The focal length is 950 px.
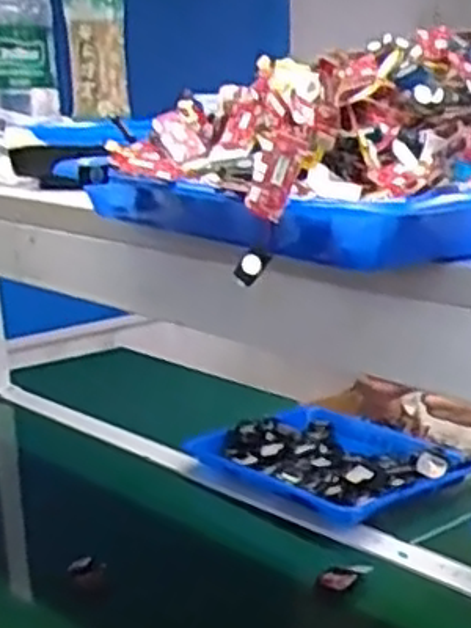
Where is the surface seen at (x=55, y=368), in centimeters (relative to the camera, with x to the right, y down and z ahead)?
(-29.8, 9.7, 165.3)

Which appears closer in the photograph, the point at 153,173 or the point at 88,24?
the point at 153,173

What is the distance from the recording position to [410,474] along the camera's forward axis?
108.6 centimetres

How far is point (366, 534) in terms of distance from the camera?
100.4cm

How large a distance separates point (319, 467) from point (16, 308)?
2.636ft

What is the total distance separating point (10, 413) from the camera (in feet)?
5.22

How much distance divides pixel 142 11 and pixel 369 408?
0.88 metres

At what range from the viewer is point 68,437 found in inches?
63.83

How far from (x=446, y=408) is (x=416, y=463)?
6.58 inches

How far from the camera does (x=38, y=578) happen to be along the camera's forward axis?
165.3 cm

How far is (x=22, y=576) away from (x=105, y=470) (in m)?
0.24

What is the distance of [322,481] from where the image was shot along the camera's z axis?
1088mm

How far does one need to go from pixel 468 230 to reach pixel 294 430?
88.6 centimetres

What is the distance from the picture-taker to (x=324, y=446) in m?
1.21

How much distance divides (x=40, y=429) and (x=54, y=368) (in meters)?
0.11

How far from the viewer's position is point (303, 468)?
1.13m

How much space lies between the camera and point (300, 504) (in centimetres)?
105.6

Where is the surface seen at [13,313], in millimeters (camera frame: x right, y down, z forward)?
(-385, 6, 1752)

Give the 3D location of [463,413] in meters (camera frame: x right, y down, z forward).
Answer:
(0.305, 0.133, 1.233)
